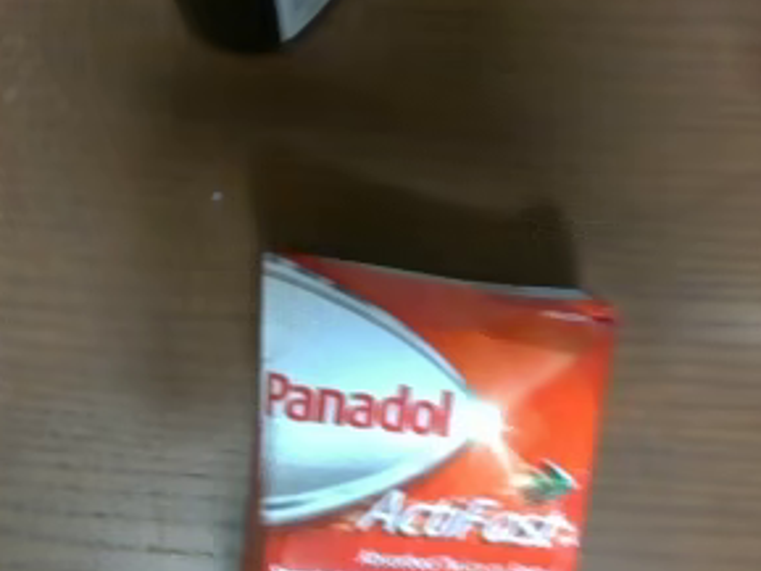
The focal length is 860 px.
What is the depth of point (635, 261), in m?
0.199
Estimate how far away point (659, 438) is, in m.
0.203
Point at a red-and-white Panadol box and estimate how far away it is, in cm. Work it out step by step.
Position in the image: (430, 377)
Edges: (260, 462), (585, 498)
Size in the image = √((585 − 260)² + (498 − 462)²) = 327 px
Physical size ≈ 6.4 cm
Depth = focal length × physical size / size in the image = 860 × 6.4 / 327 = 16.8 cm
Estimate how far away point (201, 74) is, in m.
0.192
